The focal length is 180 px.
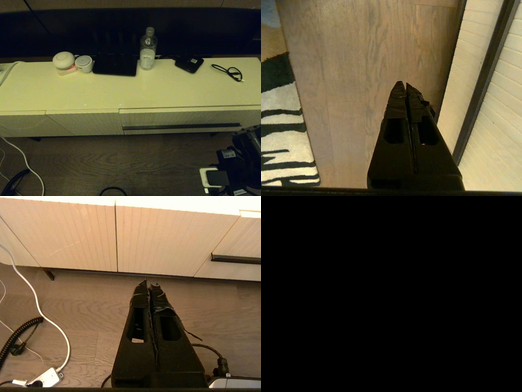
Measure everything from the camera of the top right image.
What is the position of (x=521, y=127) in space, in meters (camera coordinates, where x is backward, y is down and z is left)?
(-0.263, 0.045, -0.196)

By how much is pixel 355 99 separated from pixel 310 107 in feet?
0.51

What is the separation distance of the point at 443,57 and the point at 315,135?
21.35 inches

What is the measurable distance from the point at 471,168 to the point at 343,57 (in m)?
0.45

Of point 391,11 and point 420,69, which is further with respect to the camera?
point 420,69

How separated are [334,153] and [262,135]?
26.4cm

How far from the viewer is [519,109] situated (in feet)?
0.88

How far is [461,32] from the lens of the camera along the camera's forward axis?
42.4 centimetres

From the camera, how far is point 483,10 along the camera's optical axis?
343 millimetres

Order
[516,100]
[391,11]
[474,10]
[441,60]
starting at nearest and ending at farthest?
[516,100] → [474,10] → [391,11] → [441,60]

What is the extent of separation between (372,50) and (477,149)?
38.5 centimetres

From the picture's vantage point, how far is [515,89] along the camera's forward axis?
0.27m

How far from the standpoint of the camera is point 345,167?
75.9 cm

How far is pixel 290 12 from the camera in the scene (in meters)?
0.45

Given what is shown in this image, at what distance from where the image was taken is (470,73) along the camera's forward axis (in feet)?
1.29

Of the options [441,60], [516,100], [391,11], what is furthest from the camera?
[441,60]

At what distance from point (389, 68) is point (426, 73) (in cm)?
13.4

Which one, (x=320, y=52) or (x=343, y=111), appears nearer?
(x=320, y=52)

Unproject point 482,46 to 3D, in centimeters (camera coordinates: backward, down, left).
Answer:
(-34.8, -10.2, -18.1)

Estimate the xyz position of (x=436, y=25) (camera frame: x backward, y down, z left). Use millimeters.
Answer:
(-534, -222, -136)

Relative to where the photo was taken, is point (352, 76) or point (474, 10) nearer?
point (474, 10)

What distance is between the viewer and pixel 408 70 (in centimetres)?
59.1

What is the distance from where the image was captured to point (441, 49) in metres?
0.58
